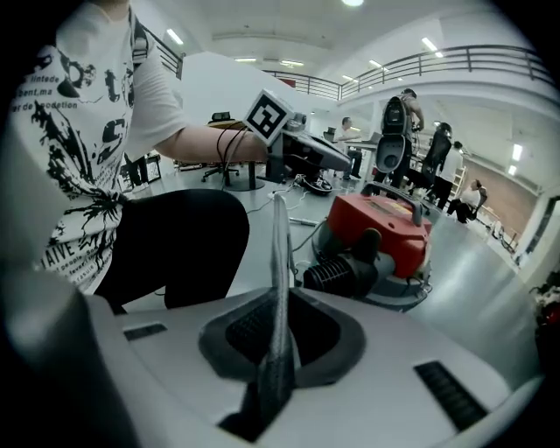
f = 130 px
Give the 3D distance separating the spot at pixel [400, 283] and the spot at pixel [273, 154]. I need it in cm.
About 31.8 centimeters, straight-line.
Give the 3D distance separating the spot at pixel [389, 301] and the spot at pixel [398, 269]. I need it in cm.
About 6.5 centimeters, straight-line.
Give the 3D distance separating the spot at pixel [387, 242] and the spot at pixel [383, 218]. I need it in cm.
About 4.4 centimeters, straight-line.
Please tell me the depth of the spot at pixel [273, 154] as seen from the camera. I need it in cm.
Close to 22.0 centimeters.
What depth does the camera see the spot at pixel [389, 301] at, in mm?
I'd estimate 180 millimeters.
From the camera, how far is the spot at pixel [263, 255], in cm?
The spot at pixel [263, 255] sits about 69.1 centimeters away.
